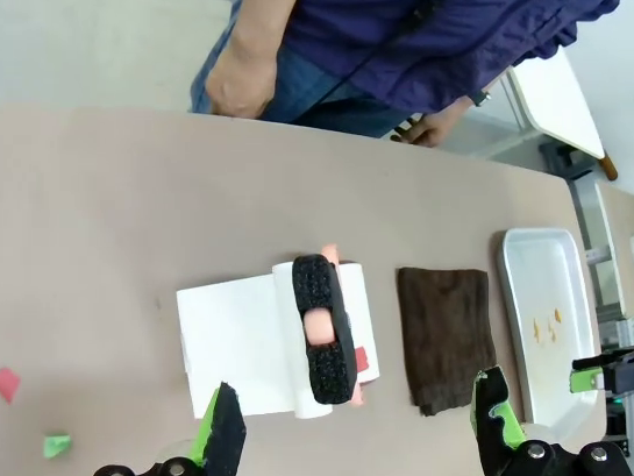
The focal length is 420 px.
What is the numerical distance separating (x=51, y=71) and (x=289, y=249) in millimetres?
1164

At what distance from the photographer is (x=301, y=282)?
8.78 inches

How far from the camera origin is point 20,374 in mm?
237

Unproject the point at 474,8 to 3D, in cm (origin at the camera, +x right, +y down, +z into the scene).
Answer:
(16.6, -24.5, 38.1)

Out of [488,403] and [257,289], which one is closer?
[488,403]

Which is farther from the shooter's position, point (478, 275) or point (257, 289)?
point (478, 275)

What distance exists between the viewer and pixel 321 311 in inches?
8.70

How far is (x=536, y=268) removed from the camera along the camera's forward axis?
25.96 inches

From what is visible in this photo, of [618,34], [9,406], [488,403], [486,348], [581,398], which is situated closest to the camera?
[488,403]

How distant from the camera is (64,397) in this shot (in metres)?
0.25

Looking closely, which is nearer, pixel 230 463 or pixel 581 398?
pixel 230 463

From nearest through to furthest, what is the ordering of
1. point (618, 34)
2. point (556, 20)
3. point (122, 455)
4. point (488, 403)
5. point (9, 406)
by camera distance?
point (488, 403), point (9, 406), point (122, 455), point (556, 20), point (618, 34)

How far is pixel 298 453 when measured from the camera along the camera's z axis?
342mm

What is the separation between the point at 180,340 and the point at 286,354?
9.1 cm

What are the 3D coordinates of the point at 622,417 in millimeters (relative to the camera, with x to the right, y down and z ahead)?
(1577, 907, 1613)

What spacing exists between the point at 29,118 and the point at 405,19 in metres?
0.39

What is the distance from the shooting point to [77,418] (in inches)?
9.93

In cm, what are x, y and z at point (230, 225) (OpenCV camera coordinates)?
(-7.6, -1.1, 36.6)

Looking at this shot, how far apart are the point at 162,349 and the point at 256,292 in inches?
3.50

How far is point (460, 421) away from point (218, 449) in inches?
17.66

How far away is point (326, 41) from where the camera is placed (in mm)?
473

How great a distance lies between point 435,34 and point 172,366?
42.9cm

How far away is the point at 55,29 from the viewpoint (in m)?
1.09
